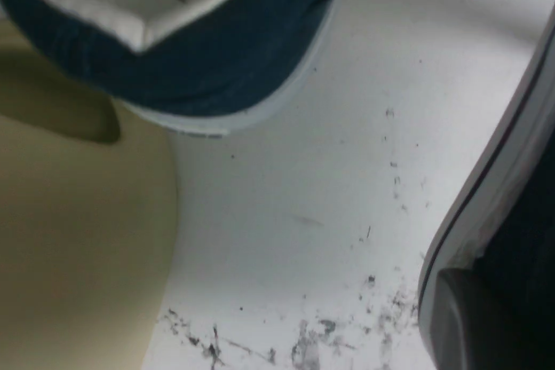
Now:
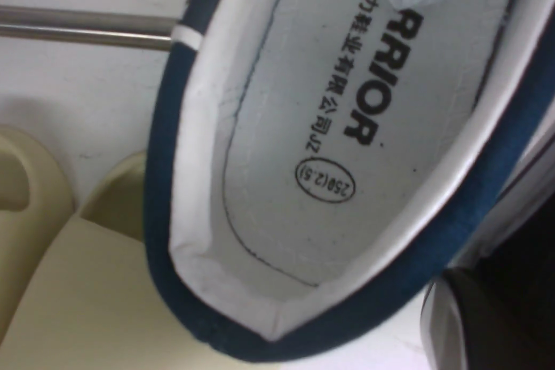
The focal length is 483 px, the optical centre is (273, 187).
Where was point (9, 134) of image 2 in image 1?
out of view
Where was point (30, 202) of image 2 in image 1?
out of view
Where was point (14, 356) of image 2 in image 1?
out of view
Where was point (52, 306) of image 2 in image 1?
out of view
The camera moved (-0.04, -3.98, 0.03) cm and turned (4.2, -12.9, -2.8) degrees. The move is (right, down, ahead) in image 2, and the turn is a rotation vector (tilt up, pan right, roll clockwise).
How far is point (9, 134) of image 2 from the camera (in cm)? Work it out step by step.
Same point in image 1: out of view, so can't triangulate
Depth by eye ≈ 25.1 cm
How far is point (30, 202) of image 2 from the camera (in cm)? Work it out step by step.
Same point in image 1: out of view, so can't triangulate
Depth by eye ≈ 23.5 cm
